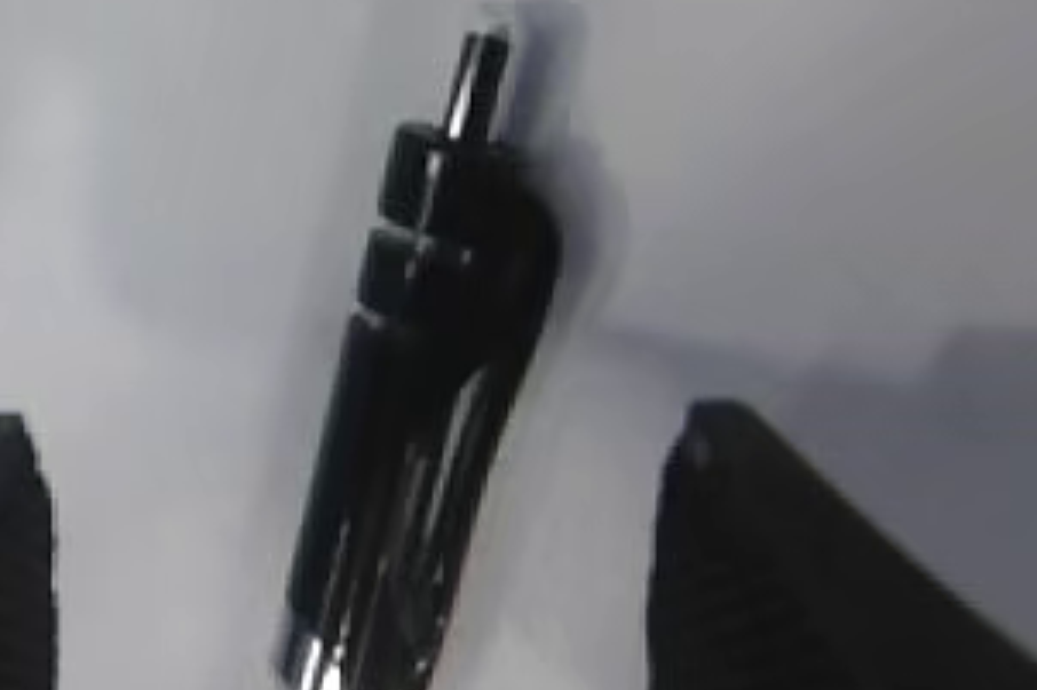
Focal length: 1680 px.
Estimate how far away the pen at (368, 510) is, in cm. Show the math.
Actual size ~ 1.4 cm
Edge pixels: (312, 497), (469, 535)
Size in pixels = sqrt((469 - 312)**2 + (535 - 497)**2) = 162 px
Depth = focal length * actual size / size in pixels = 1680 * 1.4 / 162 = 14.5 cm
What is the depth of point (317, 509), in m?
0.143
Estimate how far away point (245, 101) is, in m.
0.149
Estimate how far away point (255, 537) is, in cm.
15.3
